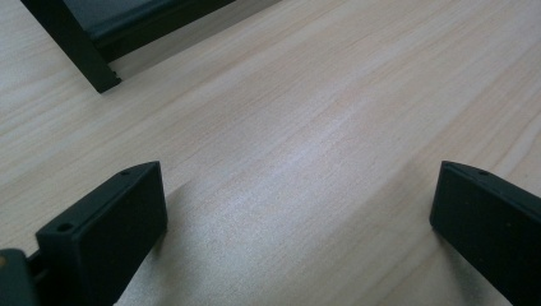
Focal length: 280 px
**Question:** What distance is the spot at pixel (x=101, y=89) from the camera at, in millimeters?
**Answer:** 168 mm.

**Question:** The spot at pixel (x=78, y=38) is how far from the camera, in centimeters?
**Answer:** 14.0 cm.

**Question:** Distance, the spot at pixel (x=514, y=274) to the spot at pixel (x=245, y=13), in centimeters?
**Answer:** 20.5 cm.

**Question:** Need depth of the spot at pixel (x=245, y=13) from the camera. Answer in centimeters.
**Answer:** 20.3 cm.

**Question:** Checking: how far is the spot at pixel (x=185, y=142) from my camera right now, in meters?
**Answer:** 0.151 m.

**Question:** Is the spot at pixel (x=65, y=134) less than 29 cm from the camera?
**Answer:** Yep.

